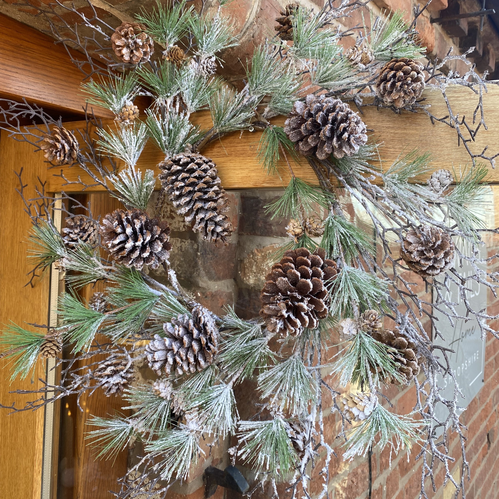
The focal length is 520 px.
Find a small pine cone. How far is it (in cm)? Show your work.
Location: (197, 194)
Endpoints: (174, 155), (226, 243)
Apparent size = sqrt((226 - 174)^2 + (243 - 155)^2) = 102 px
Actual size: about 11.5 cm
Depth = focal length * actual size / apparent size = 520 * 11.5 / 102 = 58.6 cm
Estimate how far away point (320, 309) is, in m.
0.502
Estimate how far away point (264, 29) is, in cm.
69.4
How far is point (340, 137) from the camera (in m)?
0.530
